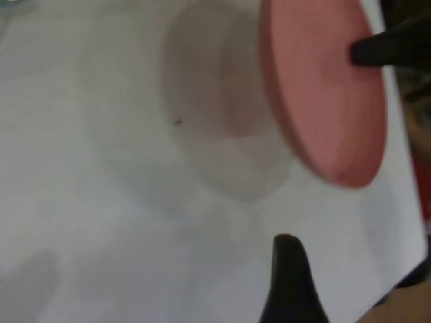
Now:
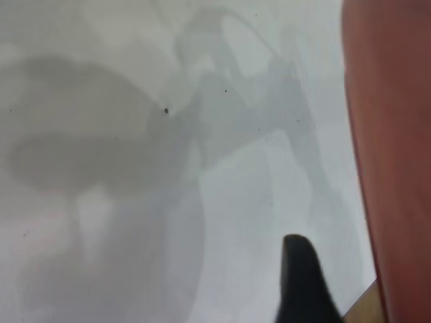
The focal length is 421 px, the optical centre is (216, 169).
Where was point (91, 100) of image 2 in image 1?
[119, 137]
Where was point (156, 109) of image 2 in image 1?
[168, 142]
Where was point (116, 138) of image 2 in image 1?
[138, 164]
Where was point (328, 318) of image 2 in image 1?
on the gripper
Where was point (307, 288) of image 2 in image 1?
on the gripper
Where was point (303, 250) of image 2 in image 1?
on the gripper
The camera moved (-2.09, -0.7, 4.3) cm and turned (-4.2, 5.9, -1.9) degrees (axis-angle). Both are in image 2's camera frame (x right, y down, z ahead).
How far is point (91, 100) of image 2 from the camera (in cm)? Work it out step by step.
Same point in image 1: (119, 137)
Lens distortion: small
Corrected for the turn = (119, 137) rotated by (4.2, -5.9, 1.9) degrees = (73, 100)
Shift in x = 73 - 91 = -18 px
Pixels from centre = 73 - 216 = -143 px
Depth = (focal length * move right - pixels from centre * move ahead) / shift = (421 * (-2.09) - (-143) * 4.3) / (-18) = (-879.89 - (-614.9)) / (-18) = -264.99 / (-18) = 14.7 cm
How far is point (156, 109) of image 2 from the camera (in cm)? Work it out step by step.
Same point in image 1: (168, 142)
Lens distortion: small
Corrected for the turn = (168, 142) rotated by (4.2, -5.9, 1.9) degrees = (124, 108)
Shift in x = 124 - 156 = -32 px
Pixels from centre = 124 - 216 = -92 px
Depth = (focal length * move right - pixels from centre * move ahead) / shift = (421 * (-2.09) - (-92) * 4.3) / (-32) = (-879.89 - (-395.6)) / (-32) = -484.29 / (-32) = 15.1 cm
